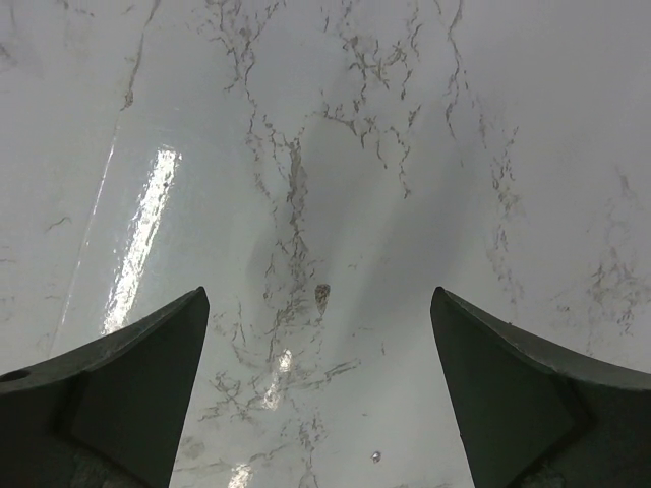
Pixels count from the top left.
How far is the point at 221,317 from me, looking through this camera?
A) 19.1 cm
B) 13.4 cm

A)

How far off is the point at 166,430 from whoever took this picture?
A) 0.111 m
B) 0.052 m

A)

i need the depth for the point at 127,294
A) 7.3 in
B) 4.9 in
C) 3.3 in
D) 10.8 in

A)

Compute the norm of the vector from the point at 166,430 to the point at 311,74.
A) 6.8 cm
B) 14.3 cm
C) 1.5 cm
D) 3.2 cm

B)

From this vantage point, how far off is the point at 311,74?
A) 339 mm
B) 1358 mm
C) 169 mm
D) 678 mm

C)

